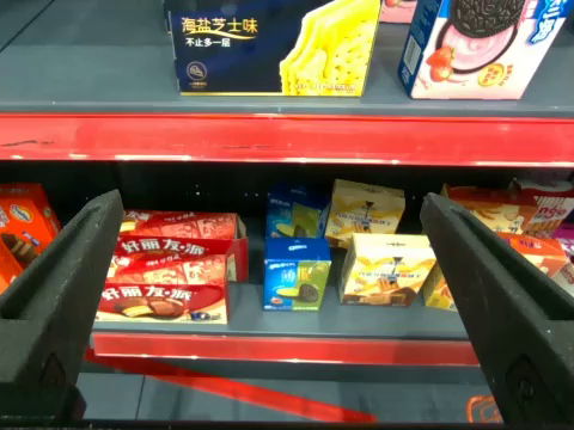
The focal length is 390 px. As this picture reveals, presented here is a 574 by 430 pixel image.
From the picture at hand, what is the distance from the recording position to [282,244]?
0.547 m

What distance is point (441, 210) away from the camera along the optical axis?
0.117 meters

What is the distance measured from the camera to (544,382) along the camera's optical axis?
0.250 feet

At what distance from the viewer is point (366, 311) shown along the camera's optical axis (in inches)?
23.81

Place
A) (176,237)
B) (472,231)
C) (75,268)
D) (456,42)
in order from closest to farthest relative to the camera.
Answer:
(75,268), (472,231), (456,42), (176,237)

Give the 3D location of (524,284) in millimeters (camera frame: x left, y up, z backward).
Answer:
(-51, -15, -90)

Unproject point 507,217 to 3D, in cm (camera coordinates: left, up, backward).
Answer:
(-29.5, -0.4, -55.7)

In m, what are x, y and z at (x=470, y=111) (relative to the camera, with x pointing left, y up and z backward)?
(-0.141, 0.081, -0.318)

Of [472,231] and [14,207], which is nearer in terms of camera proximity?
[472,231]

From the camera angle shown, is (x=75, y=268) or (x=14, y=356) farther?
(x=75, y=268)

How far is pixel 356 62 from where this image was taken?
29.9 cm

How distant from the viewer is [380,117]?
0.314m

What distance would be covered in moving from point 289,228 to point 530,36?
1.256ft

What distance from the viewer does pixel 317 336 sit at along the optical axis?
579 mm

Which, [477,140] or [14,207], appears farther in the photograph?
[14,207]

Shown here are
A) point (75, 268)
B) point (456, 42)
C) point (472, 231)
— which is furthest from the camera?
point (456, 42)

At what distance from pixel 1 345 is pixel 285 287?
0.510 m

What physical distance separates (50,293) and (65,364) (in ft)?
0.051

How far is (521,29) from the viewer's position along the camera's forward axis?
0.965 feet

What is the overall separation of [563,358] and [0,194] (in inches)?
27.16

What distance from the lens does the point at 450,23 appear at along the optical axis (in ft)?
0.935

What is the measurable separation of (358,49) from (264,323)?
417 millimetres
